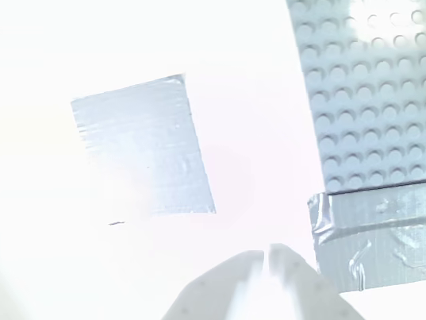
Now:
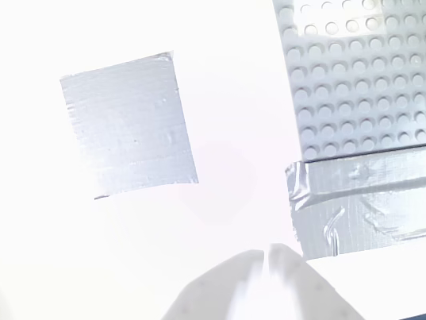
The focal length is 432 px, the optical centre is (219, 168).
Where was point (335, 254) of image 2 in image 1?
[360, 288]
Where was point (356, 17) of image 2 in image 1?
[383, 34]
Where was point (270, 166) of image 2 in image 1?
[290, 197]
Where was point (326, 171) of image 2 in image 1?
[351, 204]
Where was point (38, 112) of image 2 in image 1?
[50, 134]
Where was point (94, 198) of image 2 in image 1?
[108, 224]
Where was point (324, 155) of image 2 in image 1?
[349, 187]
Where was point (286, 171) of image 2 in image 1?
[309, 202]
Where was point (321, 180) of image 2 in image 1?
[346, 213]
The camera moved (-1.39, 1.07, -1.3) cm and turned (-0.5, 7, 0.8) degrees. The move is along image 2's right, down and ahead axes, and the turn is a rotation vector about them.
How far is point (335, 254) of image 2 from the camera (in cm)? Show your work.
In image 1: (360, 288)
Lens distortion: too large to triangulate
Depth by eye ≈ 19.8 cm
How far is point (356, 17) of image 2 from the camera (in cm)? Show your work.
In image 1: (383, 34)
Lens distortion: too large to triangulate
Depth by eye ≈ 15.1 cm
